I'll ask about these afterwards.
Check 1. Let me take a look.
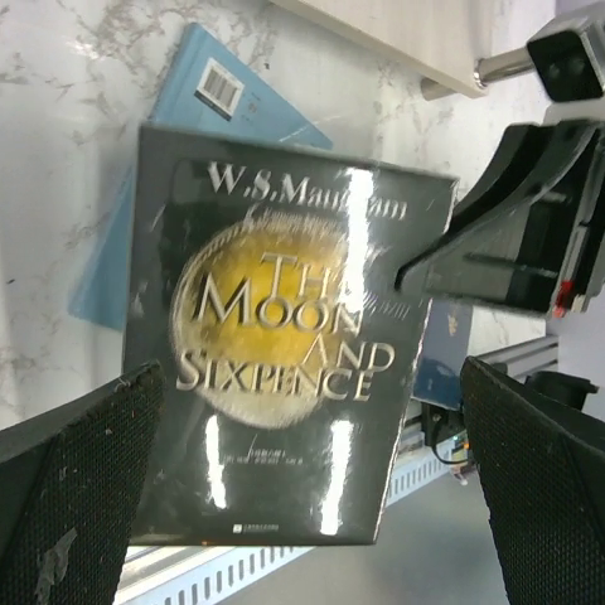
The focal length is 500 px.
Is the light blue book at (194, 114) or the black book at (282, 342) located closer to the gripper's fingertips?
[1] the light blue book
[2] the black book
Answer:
2
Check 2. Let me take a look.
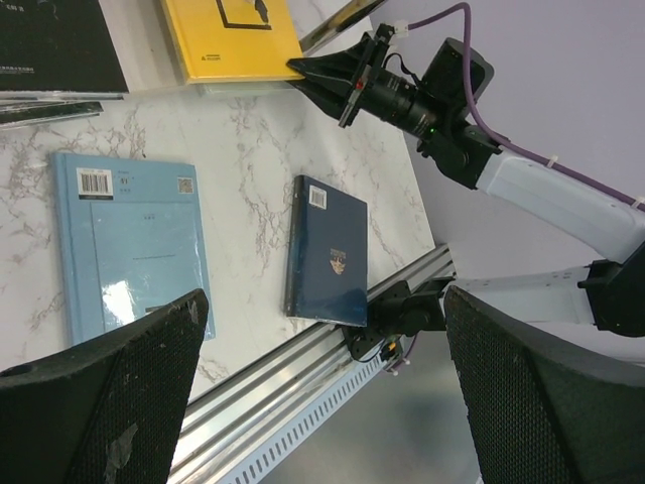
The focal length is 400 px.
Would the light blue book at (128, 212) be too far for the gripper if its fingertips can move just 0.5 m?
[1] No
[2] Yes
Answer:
1
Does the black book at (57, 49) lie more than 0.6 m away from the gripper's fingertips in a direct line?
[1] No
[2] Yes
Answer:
1
